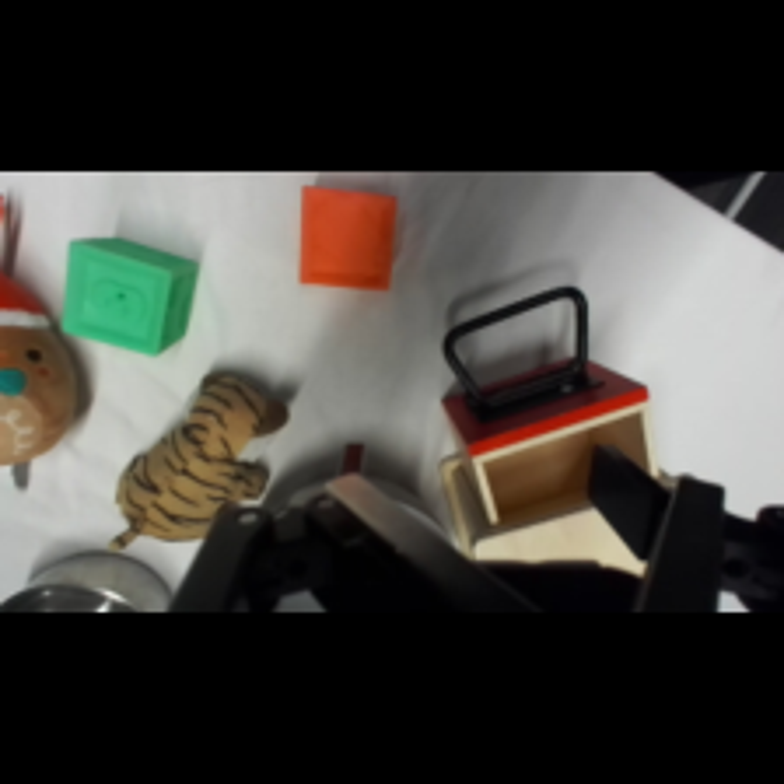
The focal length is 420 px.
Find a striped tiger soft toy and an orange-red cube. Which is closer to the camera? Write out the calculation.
Striped tiger soft toy: at (194, 453), depth ≈ 28.3 cm
Orange-red cube: at (348, 236), depth ≈ 25.4 cm
Comparison: 25.4 < 28.3
Closer: orange-red cube
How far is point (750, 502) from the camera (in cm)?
42.8
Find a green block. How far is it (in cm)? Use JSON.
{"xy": [127, 292], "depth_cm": 25.4}
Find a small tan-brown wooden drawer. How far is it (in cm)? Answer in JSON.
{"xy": [544, 463], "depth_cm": 35.6}
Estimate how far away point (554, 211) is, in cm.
30.8
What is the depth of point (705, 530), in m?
0.087
